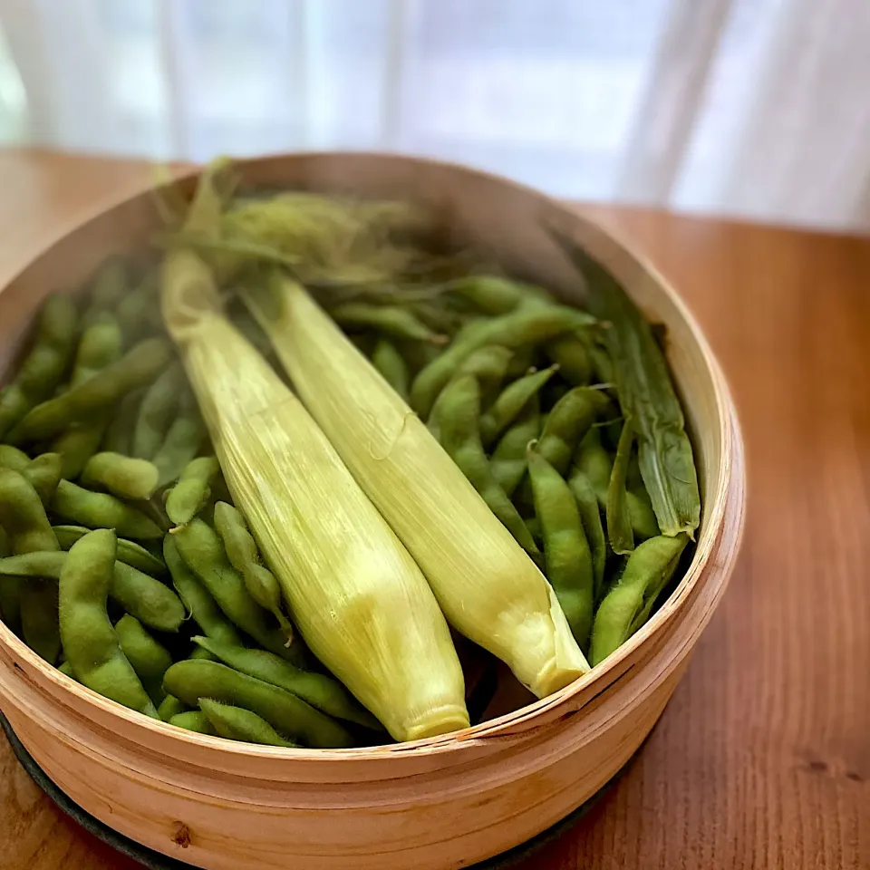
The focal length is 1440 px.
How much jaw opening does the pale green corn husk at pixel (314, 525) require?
approx. 3.8 centimetres

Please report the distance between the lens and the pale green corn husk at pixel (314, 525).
approx. 46.4 centimetres

